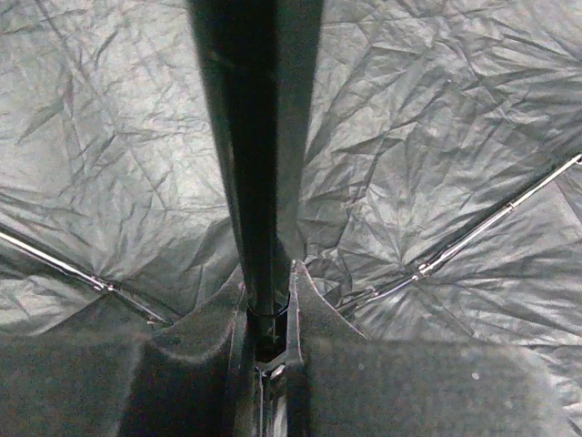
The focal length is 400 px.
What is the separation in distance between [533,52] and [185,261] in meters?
0.308

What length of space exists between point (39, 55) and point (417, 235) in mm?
278

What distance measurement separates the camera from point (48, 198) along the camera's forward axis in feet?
0.887

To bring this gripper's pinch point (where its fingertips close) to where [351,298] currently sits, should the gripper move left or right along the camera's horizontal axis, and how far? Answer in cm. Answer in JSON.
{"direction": "right", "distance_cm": 4.9}

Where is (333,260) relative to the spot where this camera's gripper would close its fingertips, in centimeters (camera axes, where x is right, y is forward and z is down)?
(3.6, 13.0, 1.2)

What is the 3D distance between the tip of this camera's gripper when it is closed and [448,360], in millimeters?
119

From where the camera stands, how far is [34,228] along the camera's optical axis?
267 mm

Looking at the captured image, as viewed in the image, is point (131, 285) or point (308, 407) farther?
point (131, 285)

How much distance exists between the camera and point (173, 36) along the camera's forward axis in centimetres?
27.0

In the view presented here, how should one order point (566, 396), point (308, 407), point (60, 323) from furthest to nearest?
1. point (566, 396)
2. point (60, 323)
3. point (308, 407)

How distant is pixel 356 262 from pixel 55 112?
22.7 cm

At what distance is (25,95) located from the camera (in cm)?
24.5

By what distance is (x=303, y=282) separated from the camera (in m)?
0.114

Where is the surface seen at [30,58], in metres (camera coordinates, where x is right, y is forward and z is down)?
(-0.160, 0.239, -0.098)

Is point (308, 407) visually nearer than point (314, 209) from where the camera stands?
Yes

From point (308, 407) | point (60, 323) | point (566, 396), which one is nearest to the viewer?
point (308, 407)

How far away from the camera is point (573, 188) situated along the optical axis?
0.308 meters

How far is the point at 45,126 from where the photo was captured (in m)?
0.257

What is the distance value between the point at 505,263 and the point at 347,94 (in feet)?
0.575

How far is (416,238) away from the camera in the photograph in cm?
29.0

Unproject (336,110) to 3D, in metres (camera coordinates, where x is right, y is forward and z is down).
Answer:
(0.034, 0.292, -0.080)

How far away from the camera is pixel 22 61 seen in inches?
9.37

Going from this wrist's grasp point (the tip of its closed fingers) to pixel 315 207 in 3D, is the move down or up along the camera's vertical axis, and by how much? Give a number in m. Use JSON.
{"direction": "up", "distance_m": 0.026}

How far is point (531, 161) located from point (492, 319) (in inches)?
4.98

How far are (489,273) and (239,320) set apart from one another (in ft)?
0.867

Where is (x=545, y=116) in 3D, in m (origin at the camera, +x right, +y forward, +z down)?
(0.201, 0.309, -0.080)
